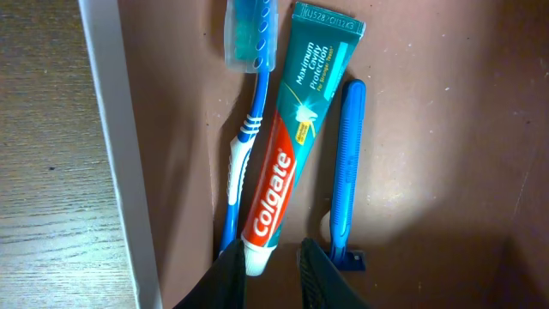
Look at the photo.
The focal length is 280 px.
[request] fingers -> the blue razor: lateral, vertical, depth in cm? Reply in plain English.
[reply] About 3.9 cm to the right, 0.3 cm up and 6.0 cm forward.
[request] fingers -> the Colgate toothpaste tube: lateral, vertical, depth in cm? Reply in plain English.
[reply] About 1.1 cm to the right, 2.3 cm up and 6.0 cm forward.
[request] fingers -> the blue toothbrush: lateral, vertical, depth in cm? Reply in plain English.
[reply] About 1.6 cm to the left, 1.1 cm up and 6.4 cm forward.
